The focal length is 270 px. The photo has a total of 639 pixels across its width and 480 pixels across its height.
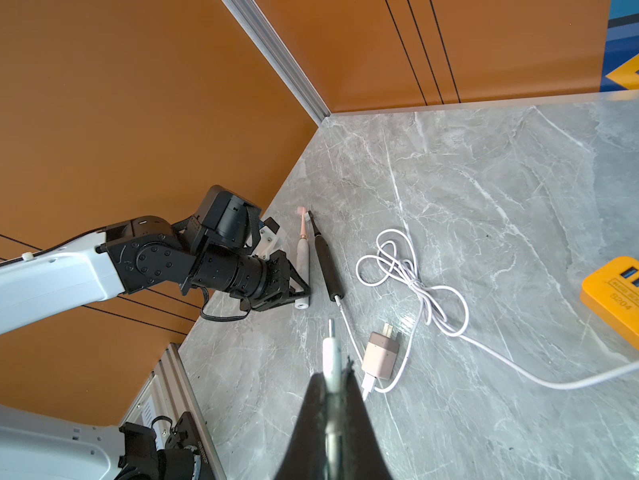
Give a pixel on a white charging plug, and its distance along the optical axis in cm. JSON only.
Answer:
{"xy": [330, 349], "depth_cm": 9.4}

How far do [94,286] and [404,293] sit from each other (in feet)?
1.20

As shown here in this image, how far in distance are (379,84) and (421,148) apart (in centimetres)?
20.1

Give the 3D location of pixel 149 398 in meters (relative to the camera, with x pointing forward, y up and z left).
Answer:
(0.664, -0.348, 0.399)

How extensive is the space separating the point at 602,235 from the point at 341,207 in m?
0.39

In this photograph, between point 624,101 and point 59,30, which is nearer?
point 624,101

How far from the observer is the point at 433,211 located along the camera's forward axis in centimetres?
41.7

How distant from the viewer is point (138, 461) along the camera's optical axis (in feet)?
1.32

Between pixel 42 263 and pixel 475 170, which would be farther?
pixel 475 170

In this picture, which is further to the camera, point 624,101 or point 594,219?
point 624,101

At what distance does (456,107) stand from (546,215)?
26.7cm

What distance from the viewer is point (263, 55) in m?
0.67

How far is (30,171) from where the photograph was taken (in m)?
0.50

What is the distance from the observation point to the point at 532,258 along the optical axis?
30.7 cm

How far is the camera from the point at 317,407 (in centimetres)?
7.8

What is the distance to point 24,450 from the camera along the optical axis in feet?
1.02

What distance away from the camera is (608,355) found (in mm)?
237

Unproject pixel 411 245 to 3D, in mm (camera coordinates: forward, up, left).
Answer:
(403, -8, -141)

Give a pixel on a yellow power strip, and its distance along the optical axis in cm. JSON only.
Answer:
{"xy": [622, 290], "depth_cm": 22.7}
